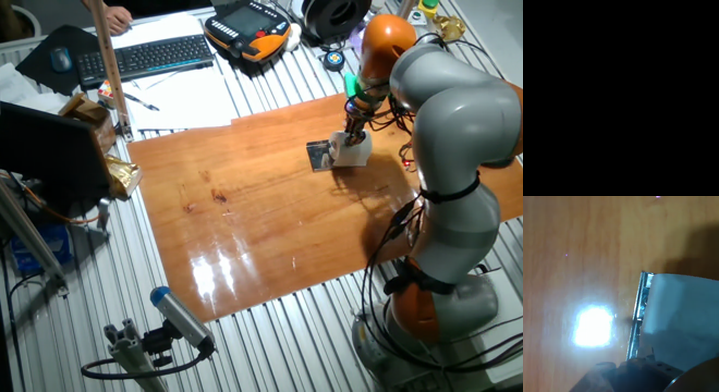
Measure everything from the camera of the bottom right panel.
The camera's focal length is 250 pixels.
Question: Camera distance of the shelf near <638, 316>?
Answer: 0.32 meters.

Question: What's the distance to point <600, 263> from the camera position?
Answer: 0.33 meters.

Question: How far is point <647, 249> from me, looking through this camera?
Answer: 0.33 meters.

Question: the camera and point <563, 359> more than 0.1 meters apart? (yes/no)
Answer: Yes.

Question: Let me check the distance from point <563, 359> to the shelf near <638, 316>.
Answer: 0.11 meters.

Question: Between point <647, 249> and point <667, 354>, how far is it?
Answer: 0.16 meters.

